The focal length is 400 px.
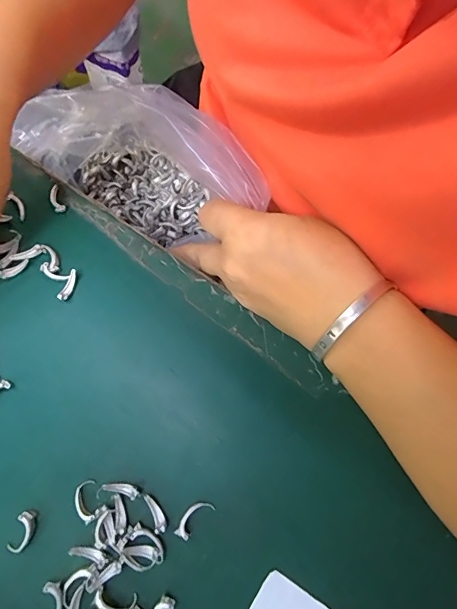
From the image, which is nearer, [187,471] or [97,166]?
[187,471]

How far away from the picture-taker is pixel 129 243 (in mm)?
258

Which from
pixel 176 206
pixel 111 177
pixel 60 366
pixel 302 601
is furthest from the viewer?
pixel 111 177

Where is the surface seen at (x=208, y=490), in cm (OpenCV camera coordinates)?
(-1.1, 10.4, 22.2)

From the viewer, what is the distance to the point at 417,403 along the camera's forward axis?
18.0 centimetres

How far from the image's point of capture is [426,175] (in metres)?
0.16

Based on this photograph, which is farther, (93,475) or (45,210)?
(45,210)

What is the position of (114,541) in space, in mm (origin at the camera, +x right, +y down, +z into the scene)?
(-60, 126, 211)

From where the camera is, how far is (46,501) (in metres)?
0.22

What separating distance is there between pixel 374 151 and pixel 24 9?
7.84 inches

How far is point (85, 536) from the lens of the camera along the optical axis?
21.3 cm

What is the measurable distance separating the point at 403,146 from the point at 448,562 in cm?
21.6

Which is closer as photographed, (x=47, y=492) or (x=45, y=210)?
(x=47, y=492)

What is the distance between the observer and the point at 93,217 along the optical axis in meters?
0.26

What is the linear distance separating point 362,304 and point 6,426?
0.688 ft

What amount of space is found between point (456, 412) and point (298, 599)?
12.7 cm

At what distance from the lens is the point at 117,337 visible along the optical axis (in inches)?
9.66

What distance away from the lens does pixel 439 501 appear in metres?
0.18

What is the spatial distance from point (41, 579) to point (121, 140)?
34.1 cm

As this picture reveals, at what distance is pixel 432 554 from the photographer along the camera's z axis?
21.6 cm

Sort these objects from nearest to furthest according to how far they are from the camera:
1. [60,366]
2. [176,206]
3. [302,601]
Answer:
[302,601] → [60,366] → [176,206]

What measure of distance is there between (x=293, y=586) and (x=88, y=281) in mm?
209

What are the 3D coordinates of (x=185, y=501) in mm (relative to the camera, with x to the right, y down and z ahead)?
(-24, 109, 220)
